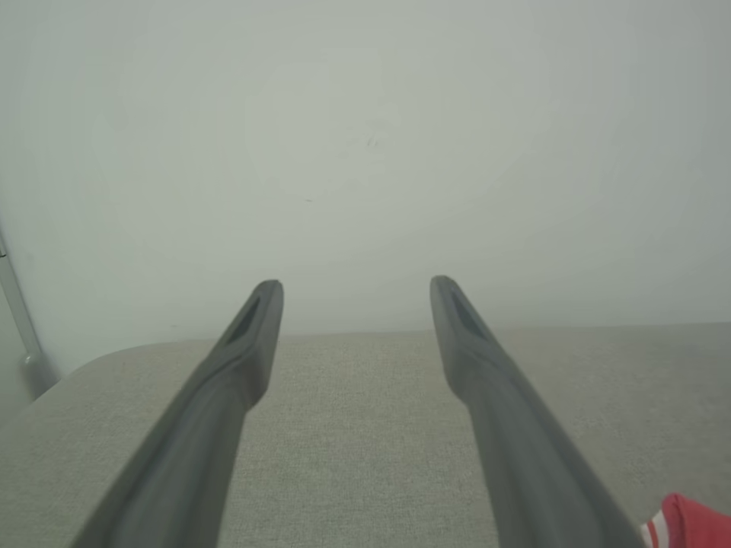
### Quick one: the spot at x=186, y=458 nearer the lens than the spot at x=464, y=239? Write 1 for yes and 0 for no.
1

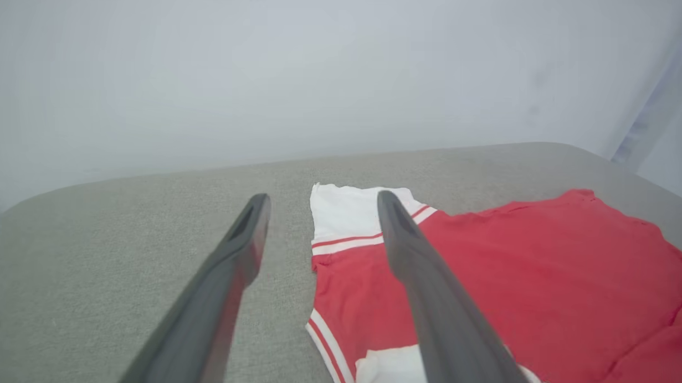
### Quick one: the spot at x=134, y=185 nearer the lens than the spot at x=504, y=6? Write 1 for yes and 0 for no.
1

